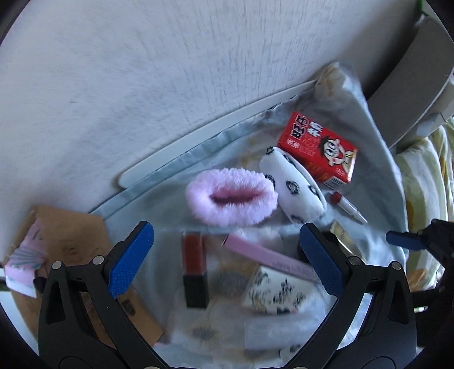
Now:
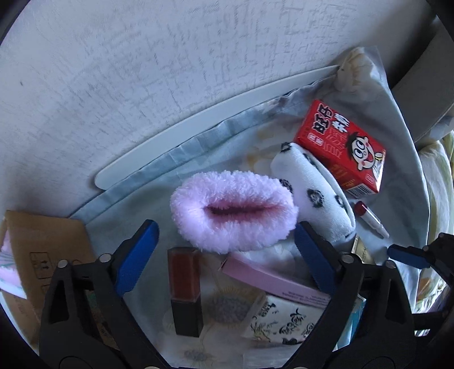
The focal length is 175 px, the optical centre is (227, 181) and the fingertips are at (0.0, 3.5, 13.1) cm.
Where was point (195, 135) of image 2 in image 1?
[200, 143]
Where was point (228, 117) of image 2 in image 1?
[225, 129]
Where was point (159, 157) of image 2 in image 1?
[173, 160]
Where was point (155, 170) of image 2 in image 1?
[169, 170]
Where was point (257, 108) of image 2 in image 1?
[248, 120]
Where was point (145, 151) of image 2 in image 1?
[162, 156]
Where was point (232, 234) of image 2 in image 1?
[231, 212]
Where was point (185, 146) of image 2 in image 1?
[193, 151]
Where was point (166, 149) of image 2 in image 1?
[178, 154]
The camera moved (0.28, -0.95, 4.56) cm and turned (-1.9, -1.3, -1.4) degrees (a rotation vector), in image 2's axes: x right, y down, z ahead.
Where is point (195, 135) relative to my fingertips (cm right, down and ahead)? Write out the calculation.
In image 1: (200, 143)
Lens distortion: small
Without the rotation = (200, 143) rotated by (1.9, 1.3, 1.4) degrees = (205, 136)
Shift in x = 205 - 195 = 10 px
Pixels from centre = 205 - 227 = -22 px
Depth = (focal length * move right - pixels from centre * move ahead) / shift = (175 * 0.28 - (-22) * 4.56) / 10 = (49 - (-100.32)) / 10 = 149.32 / 10 = 14.9 cm
Right of the camera ≈ -2.9 cm
Down from the camera ≈ -4.0 cm
From the fingertips = (right, down, depth) - fingertips = (-2.9, -4.0, 14.9) - (0.0, 3.5, 13.1) = (-2.9, -7.5, 1.8) cm
Between the fingers? no
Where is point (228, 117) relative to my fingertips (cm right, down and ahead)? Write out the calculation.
In image 1: (225, 129)
Lens distortion: small
Without the rotation = (225, 129) rotated by (1.9, 1.3, 1.4) degrees = (230, 123)
Shift in y = 123 - 117 = 6 px, too small to triangulate
Depth ≈ 15.2 cm
Right of the camera = (x - centre x) * depth / focal length = (228 - 227) * 15.2 / 175 = 0.1 cm
Down from the camera = (y - centre y) * depth / focal length = (117 - 181) * 15.2 / 175 = -5.6 cm
From the fingertips = (right, down, depth) - fingertips = (0.1, -5.6, 15.2) - (0.0, 3.5, 13.1) = (0.1, -9.1, 2.1) cm
Between the fingers? no
